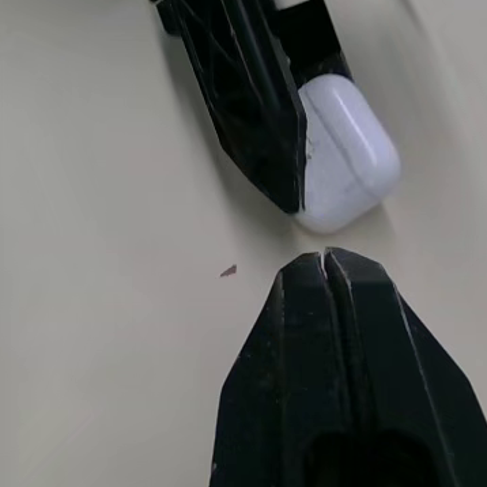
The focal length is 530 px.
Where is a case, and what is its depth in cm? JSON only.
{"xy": [343, 154], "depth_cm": 18.4}
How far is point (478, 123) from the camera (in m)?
0.24
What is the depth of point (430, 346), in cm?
6.9
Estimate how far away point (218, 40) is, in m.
0.17
